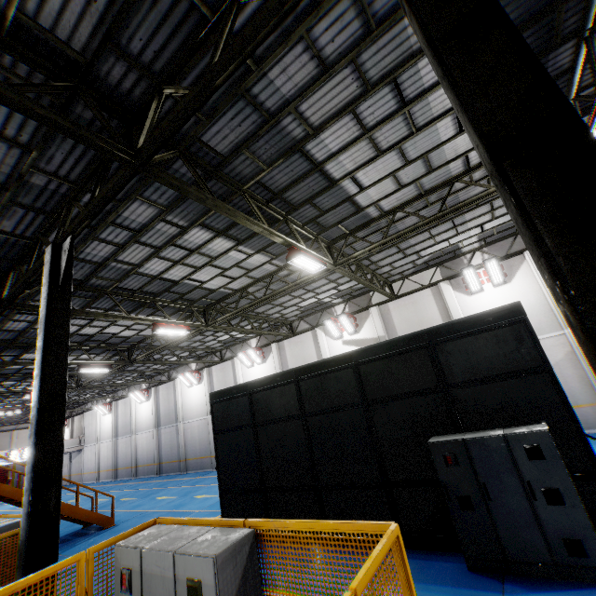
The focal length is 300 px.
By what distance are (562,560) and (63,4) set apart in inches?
441

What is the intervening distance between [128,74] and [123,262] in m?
6.52

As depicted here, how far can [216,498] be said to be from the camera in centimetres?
1473

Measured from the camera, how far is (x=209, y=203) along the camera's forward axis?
665 centimetres

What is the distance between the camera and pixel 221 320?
1460 centimetres

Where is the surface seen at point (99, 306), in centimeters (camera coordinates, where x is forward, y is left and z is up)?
(1306, 872, -39)

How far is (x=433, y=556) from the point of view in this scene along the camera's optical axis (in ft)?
20.3

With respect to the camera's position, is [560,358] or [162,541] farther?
[560,358]

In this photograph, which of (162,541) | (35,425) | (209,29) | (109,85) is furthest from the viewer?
(35,425)

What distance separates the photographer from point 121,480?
2978 cm

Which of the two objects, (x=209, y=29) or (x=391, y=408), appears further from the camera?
(x=391, y=408)

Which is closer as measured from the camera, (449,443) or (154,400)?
(449,443)

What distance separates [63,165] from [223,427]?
8.82 meters

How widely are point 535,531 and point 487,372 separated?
2719mm

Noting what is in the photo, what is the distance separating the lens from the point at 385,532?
285 cm

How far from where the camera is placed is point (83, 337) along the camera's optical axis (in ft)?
53.1

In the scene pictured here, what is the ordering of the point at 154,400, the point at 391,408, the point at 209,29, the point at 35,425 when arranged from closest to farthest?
the point at 209,29
the point at 35,425
the point at 391,408
the point at 154,400

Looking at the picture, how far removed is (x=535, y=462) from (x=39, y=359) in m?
9.50

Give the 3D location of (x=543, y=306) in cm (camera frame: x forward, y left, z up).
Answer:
(1364, -1123, -40)

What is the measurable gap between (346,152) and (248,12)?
372 centimetres

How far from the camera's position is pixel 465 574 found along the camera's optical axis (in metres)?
5.45

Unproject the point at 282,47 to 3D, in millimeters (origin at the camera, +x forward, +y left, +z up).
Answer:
(5047, 260, 4250)

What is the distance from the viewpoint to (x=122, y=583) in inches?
151
